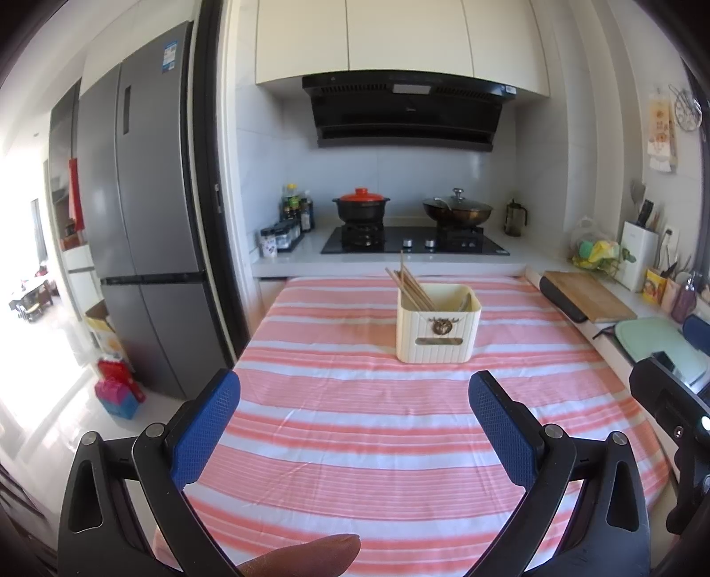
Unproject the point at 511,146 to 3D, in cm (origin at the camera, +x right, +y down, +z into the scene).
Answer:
(87.4, -81.1, 116.6)

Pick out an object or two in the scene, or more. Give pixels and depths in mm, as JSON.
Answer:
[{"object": "cream ribbed utensil holder", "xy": [437, 331], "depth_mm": 499}, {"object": "pink-and-white striped tablecloth", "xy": [355, 426], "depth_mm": 408}]

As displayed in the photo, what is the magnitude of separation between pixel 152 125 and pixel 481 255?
4.473 feet

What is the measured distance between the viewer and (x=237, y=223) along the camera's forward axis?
843mm

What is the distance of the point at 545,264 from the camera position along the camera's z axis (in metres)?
0.867

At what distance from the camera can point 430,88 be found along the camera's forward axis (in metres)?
0.861

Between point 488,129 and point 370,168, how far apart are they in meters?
0.647

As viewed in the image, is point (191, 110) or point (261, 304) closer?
point (191, 110)

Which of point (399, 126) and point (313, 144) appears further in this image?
point (313, 144)

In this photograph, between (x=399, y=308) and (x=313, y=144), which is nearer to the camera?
(x=399, y=308)

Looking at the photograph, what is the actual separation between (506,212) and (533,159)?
372 mm

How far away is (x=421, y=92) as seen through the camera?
3.021ft

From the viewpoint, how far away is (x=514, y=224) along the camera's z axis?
4.091 feet

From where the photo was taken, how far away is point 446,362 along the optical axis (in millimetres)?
528

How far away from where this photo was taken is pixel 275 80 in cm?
82.6

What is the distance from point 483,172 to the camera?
4.113ft

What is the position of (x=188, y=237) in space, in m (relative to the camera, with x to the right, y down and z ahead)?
(-0.603, -0.208, 0.864)

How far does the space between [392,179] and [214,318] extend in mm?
1079
